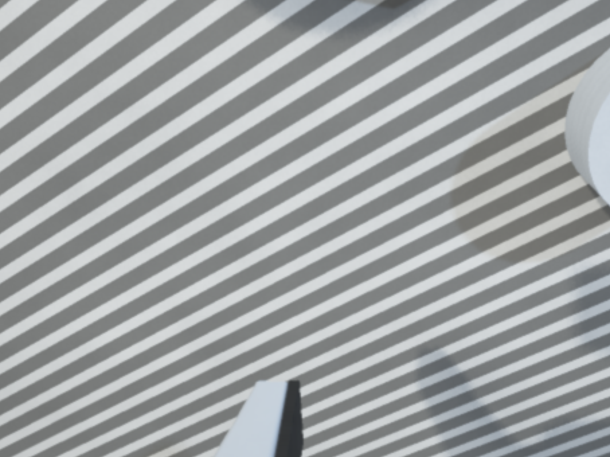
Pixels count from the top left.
Point (437, 79) is at a depth of one hundred forty-seven millimetres.
The camera is separated from point (262, 363) by two hundred one millimetres.
The picture puts point (593, 226) at a depth of one hundred sixty-two millimetres.
The segment joining point (437, 79) and point (363, 86) has a length of twenty-one millimetres.
